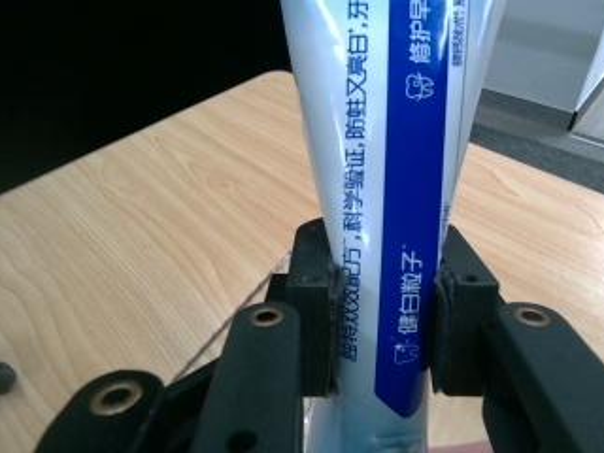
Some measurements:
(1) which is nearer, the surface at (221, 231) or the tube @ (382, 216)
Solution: the tube @ (382, 216)
